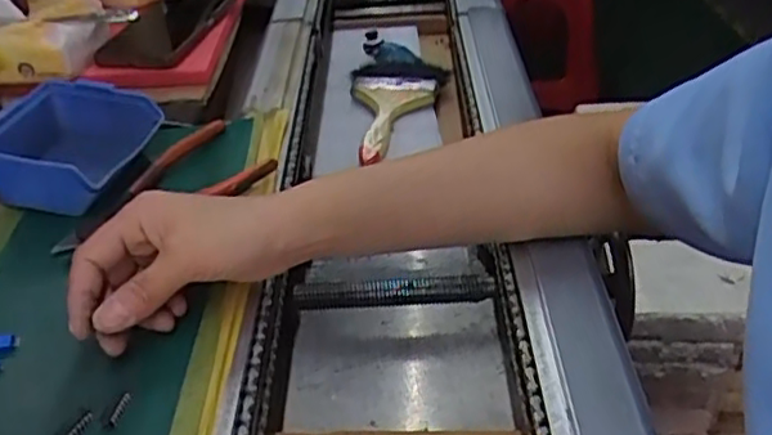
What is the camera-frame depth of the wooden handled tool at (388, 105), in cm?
79.4
